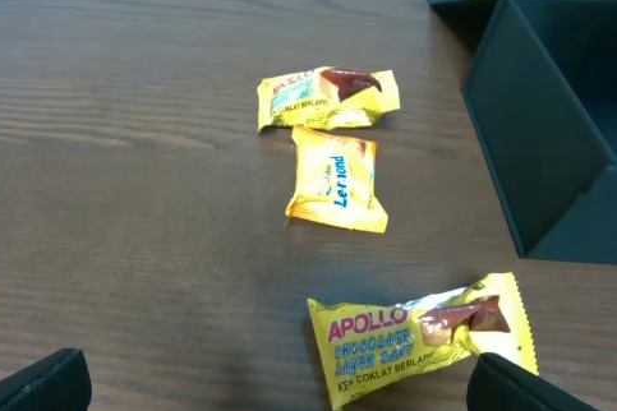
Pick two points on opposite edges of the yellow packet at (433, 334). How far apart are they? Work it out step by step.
Actual size: about 9.6 cm
Edge pixels: (321, 355), (525, 317)
Size in the image = sqrt((525 - 321)^2 + (355 - 317)^2) = 208 px
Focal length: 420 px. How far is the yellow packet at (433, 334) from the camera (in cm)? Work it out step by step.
Distance = focal length * actual size / size in the image = 420 * 9.6 / 208 = 19.4 cm
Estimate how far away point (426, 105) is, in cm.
34.3
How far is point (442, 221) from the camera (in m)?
0.268
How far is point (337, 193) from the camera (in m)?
0.256
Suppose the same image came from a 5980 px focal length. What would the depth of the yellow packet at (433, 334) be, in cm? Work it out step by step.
Distance = focal length * actual size / size in the image = 5980 * 9.6 / 208 = 276.0 cm
